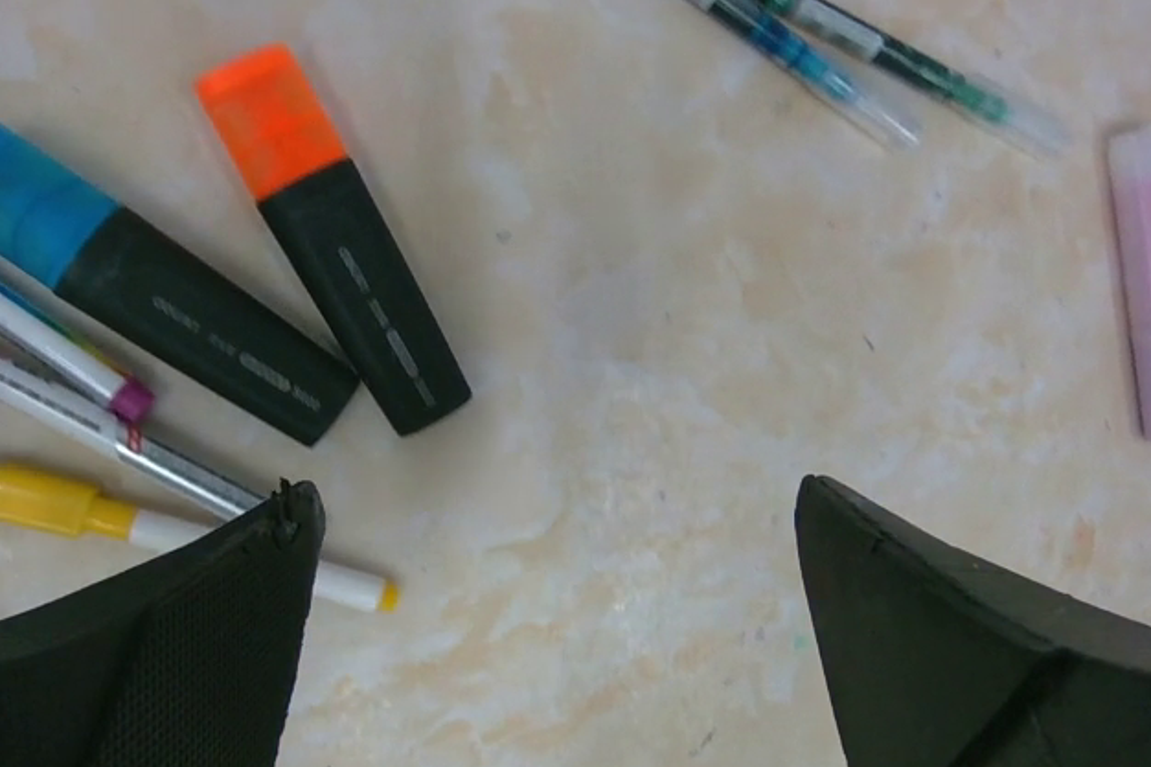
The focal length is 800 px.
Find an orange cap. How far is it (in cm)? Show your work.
Location: (256, 91)
Endpoints: (236, 59), (301, 176)
Apparent size = sqrt((301 - 236)^2 + (176 - 59)^2) = 134 px
Actual size: about 3.2 cm
Distance from the camera = focal length * actual size / apparent size = 800 * 3.2 / 134 = 19.1 cm
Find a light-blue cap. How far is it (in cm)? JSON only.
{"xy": [8, 195], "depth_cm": 18.4}
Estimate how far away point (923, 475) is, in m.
0.28
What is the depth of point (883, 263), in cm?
26.8
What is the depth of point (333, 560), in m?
0.23
